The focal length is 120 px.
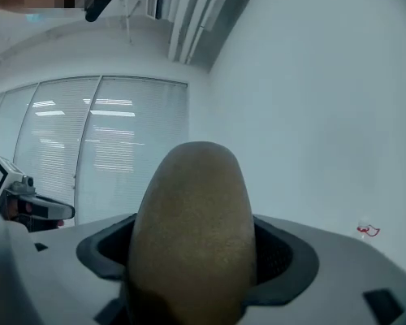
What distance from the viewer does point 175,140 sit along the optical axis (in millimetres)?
1238

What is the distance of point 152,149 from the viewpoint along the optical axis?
45.12 inches

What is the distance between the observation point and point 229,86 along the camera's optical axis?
101.1 centimetres

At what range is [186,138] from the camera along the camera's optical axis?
128.4cm

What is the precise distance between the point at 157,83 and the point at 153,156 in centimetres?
91.6

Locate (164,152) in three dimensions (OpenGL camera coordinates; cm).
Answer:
(-38.4, 10.0, -118.2)

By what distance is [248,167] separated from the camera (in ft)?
2.586

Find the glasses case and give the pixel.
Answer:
(192,242)

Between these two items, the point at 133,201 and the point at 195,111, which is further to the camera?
the point at 195,111

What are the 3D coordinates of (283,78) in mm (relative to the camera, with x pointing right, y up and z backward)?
(429, 423, -500)

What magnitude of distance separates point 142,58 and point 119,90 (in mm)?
630

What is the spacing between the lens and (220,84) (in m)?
1.184

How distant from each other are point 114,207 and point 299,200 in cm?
134.0

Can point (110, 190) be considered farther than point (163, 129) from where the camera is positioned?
No

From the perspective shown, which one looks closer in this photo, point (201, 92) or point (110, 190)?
point (110, 190)

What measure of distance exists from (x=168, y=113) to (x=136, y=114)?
353 mm

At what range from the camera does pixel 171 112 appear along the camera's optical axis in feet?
4.170

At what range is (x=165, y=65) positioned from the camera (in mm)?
1322
